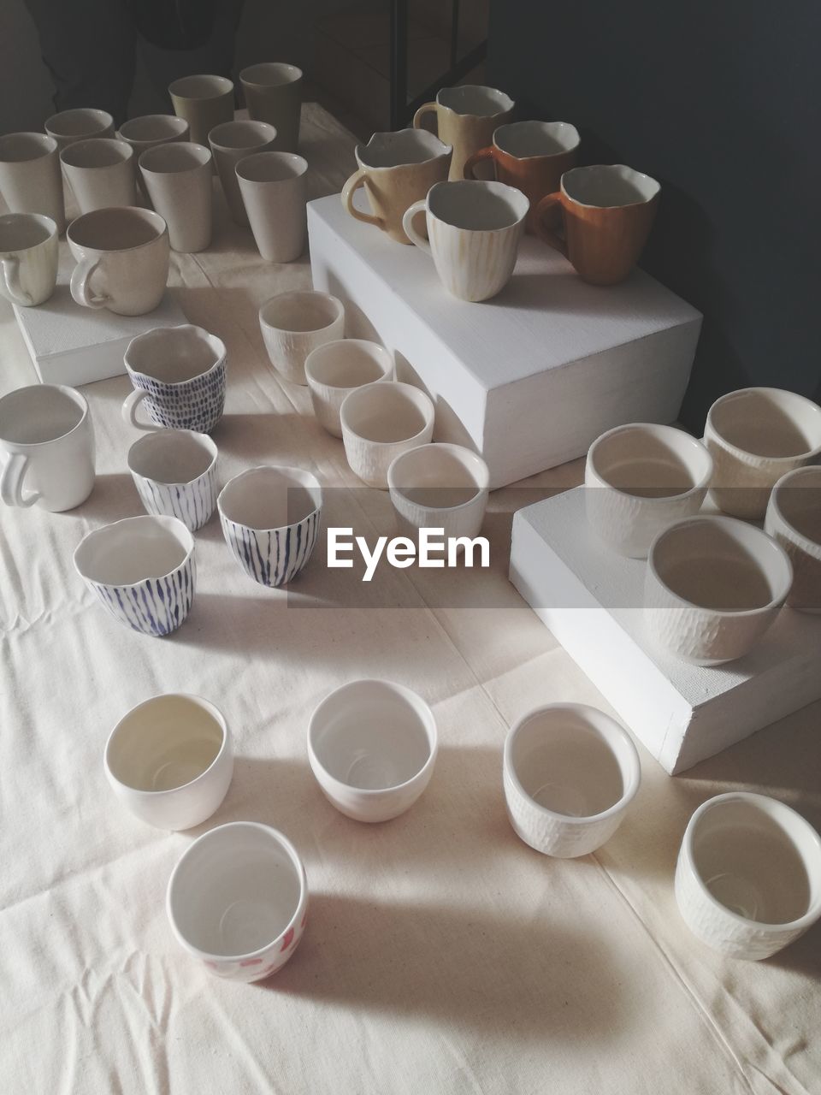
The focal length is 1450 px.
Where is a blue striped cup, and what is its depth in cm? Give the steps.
Position in the image: (272, 521)
Opposite edges: (268, 585), (274, 466)
Span in pixels = √((274 - 268)² + (585 - 466)²) = 119 px
Real span ≈ 8.9 cm
Distance = focal length · real span / span in pixels = 1450 · 8.9 / 119 = 108.4 cm
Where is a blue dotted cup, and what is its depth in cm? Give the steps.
Position in the image: (176, 379)
Opposite edges: (176, 429), (178, 327)
Span in pixels = √((178 - 176)² + (429 - 327)²) = 102 px
Real span ≈ 8.4 cm
Distance = focal length · real span / span in pixels = 1450 · 8.4 / 102 = 119.4 cm
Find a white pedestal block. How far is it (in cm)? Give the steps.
Position in the image: (511, 344)
Opposite edges: (315, 275), (679, 399)
Span in pixels = √((679 - 315)² + (399 - 275)²) = 385 px
Real span ≈ 30.7 cm
Distance = focal length · real span / span in pixels = 1450 · 30.7 / 385 = 115.6 cm
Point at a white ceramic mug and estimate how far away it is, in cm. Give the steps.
Position in the image: (471, 234)
Opposite edges: (457, 182), (486, 299)
Span in pixels = √((486 - 457)² + (299 - 182)²) = 121 px
Real span ≈ 9.6 cm
Distance = focal length · real span / span in pixels = 1450 · 9.6 / 121 = 115.0 cm
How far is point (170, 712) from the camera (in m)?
0.980
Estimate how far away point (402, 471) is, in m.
1.110
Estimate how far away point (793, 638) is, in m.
0.974
